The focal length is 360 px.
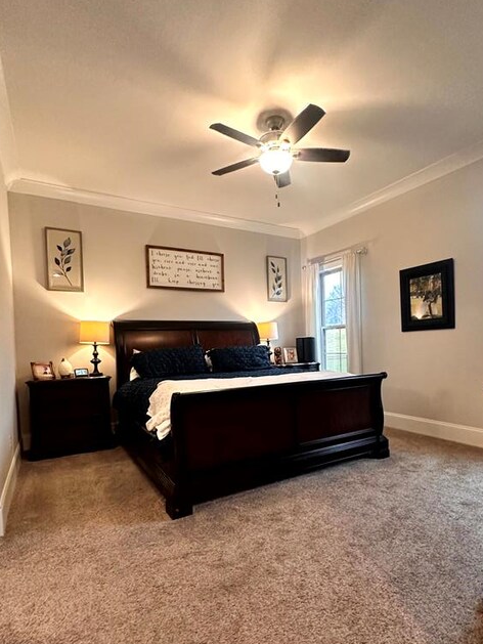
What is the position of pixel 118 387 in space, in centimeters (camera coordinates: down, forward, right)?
(83, 442, -149)

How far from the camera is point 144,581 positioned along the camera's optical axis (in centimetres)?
159

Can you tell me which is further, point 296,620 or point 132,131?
point 132,131

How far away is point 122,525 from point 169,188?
360cm

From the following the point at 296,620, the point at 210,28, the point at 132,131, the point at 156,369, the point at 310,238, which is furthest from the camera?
the point at 310,238

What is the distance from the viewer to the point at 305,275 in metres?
5.75

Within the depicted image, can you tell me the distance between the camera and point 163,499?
249 cm

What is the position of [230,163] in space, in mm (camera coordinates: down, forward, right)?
(-1570, 3845, -91)

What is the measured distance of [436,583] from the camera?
57.2 inches

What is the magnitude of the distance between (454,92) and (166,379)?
3.35 meters

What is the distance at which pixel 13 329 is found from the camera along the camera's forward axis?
396 centimetres

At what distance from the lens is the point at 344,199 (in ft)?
15.6

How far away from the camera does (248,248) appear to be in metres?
5.54

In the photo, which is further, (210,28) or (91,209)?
(91,209)

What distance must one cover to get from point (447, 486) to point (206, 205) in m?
4.14

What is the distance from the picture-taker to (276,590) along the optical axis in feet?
4.82

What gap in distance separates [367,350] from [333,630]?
12.5ft

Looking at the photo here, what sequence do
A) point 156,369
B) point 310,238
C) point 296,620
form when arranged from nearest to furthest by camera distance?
point 296,620 < point 156,369 < point 310,238

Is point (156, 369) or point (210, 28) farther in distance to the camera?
point (156, 369)

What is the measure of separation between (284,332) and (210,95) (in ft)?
11.7

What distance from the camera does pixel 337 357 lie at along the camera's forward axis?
17.5 feet

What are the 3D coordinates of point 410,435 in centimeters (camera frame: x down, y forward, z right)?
(130, 386, 193)

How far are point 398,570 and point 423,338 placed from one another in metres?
2.94
